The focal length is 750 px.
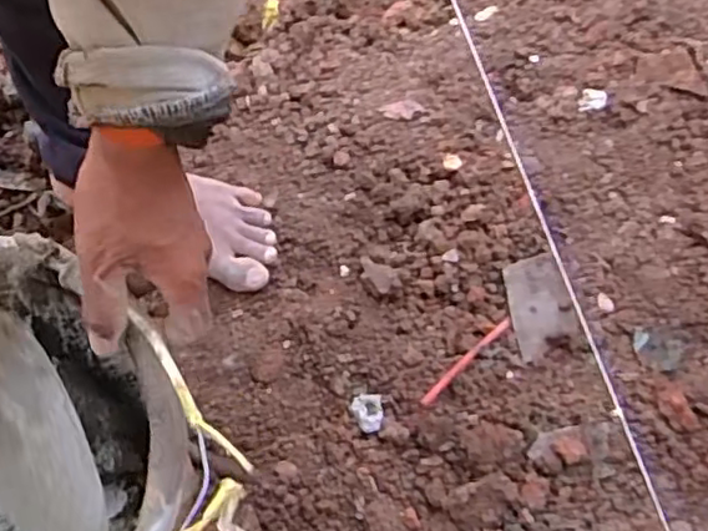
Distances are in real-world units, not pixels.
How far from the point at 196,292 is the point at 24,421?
113 millimetres

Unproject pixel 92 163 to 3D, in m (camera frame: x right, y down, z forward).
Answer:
(-0.137, -0.053, 0.385)

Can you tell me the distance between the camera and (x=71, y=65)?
33.9cm

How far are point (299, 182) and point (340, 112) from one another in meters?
0.096

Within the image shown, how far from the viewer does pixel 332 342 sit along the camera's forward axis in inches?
25.94

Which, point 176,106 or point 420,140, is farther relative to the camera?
point 420,140

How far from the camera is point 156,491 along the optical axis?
0.375m

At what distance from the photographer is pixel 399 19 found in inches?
35.53

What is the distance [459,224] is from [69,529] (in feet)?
1.535

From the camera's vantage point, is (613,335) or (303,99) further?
(303,99)

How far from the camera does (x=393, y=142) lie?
779 millimetres

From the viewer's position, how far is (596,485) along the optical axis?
616 mm

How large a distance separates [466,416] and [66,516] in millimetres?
360

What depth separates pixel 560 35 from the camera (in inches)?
33.62

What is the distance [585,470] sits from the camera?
61.7 cm

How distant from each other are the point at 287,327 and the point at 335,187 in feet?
0.543

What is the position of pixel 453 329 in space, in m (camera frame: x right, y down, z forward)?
(0.087, 0.059, 0.690)

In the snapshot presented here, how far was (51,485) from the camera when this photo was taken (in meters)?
0.383

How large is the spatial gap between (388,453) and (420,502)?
0.154 feet

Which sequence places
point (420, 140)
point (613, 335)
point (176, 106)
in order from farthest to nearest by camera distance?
point (420, 140) → point (613, 335) → point (176, 106)

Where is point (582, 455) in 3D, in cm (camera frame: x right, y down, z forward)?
(17.8, 15.1, 61.0)

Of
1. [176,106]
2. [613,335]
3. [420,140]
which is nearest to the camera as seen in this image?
[176,106]
